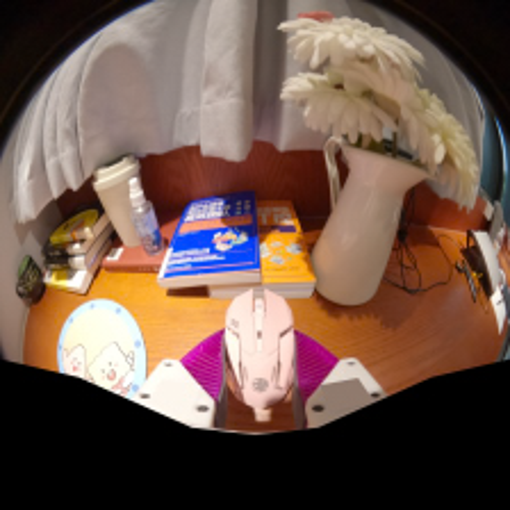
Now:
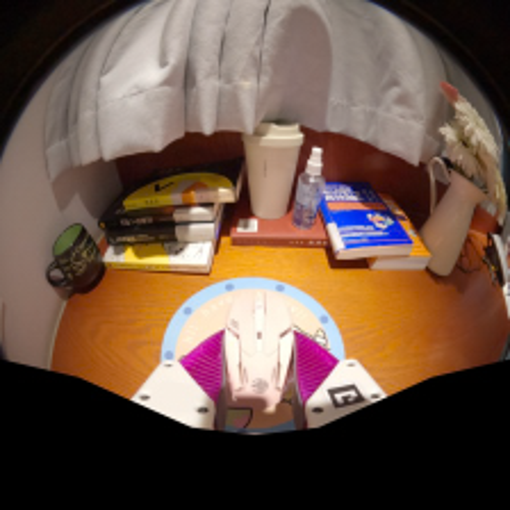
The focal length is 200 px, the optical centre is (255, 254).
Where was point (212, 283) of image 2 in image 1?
[85, 302]
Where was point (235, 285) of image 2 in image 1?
[96, 305]
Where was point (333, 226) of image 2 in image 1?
[169, 252]
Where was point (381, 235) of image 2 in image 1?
[212, 260]
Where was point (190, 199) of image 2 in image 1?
[74, 236]
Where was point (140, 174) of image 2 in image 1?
[69, 209]
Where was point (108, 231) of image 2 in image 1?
[46, 259]
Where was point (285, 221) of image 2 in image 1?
[140, 249]
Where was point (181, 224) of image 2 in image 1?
[71, 256]
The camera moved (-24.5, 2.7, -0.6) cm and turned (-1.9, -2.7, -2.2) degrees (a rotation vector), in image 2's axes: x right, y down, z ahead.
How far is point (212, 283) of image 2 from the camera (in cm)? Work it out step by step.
Same point in image 1: (85, 302)
Lens distortion: too large to triangulate
Depth by eye ~ 28.1 cm
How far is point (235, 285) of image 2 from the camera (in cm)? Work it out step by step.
Same point in image 1: (96, 305)
Lens distortion: too large to triangulate
Depth by eye ~ 27.6 cm
